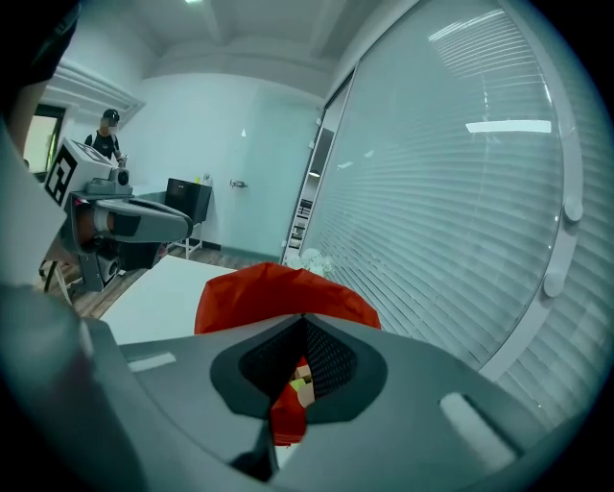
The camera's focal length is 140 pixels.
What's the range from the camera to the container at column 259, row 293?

It's 17.3 cm away.

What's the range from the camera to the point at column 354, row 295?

It's 18.2 cm away.

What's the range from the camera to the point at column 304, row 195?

It's 206.1 cm away.

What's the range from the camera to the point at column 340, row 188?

It's 69.9 cm away.

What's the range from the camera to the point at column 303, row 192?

It's 185.8 cm away.

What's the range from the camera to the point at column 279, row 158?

It's 163.4 cm away.

